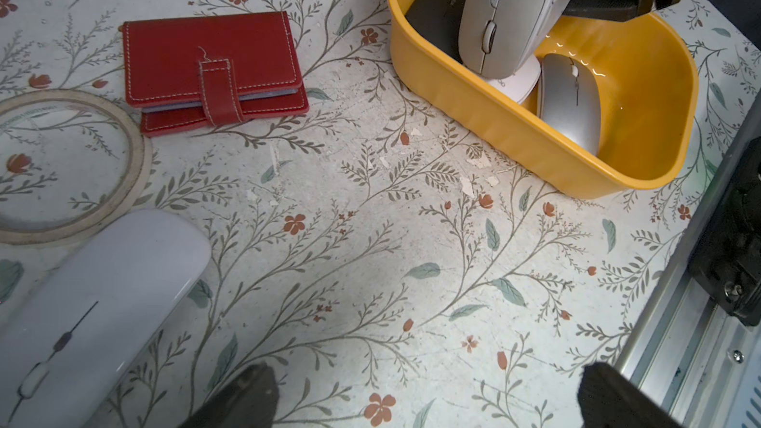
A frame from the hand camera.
Measured only along the gripper's pointing direction, how far away from the fingertips is the white mouse @ (56, 361)? In cm, please. Answer in JSON.
Answer: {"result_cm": 4.2}
how much further forward from fingertips to the grey mouse @ (570, 100)
In cm, please. Answer in JSON.
Answer: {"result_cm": 21.3}
Up or down, going by the wrist camera, to point the end effector at the grey mouse @ (570, 100)? Answer in JSON.
Answer: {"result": "up"}
Where does the grey mouse @ (570, 100) sit laterally compared with the fingertips? In cm, please. Answer in JSON. Count right as positive.
Answer: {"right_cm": 12.3}
Sideways, where's the white mouse @ (56, 361) compared to the fingertips? In cm, please. Answer in JSON. Count right as positive.
Answer: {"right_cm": -17.5}
